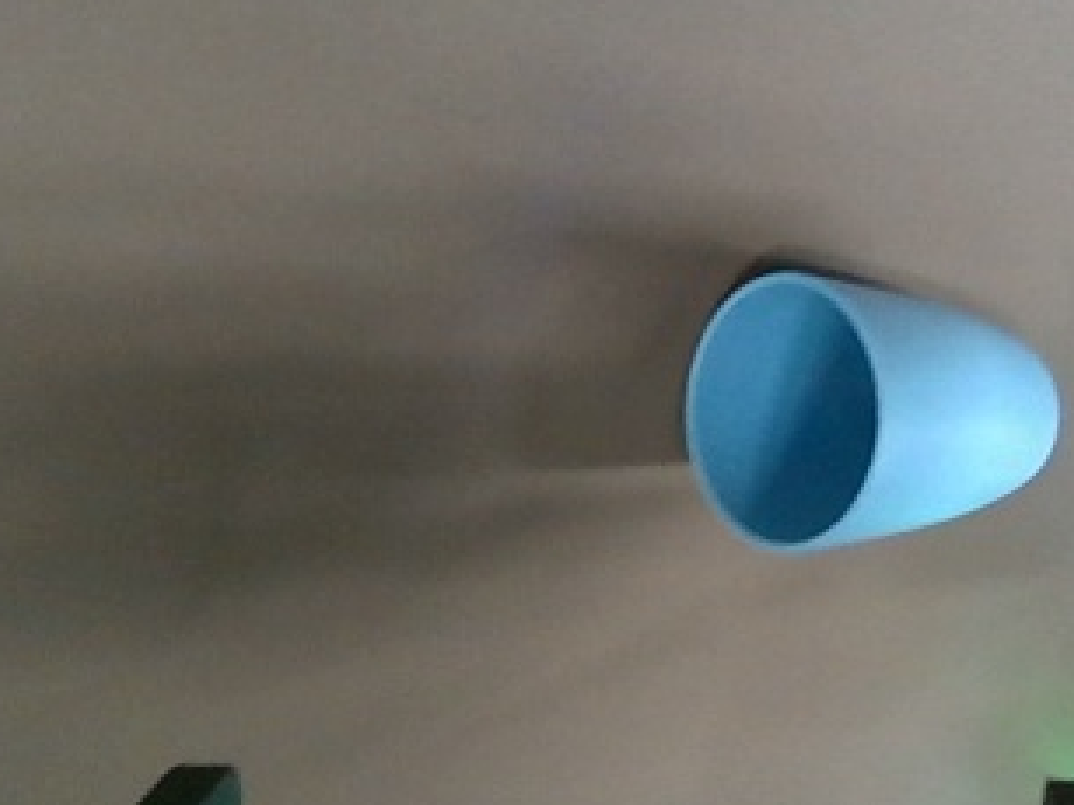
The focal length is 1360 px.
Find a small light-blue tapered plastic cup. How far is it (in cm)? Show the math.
Pixel: (799, 411)
Edges: (844, 545), (894, 291)
Size in pixels = sqrt((894 - 844)^2 + (545 - 291)^2) = 259 px
Physical size ≈ 7.3 cm
Distance = focal length * physical size / size in pixels = 1360 * 7.3 / 259 = 38.3 cm
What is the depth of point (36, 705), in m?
0.35
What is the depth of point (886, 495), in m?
0.36
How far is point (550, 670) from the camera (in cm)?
45.3
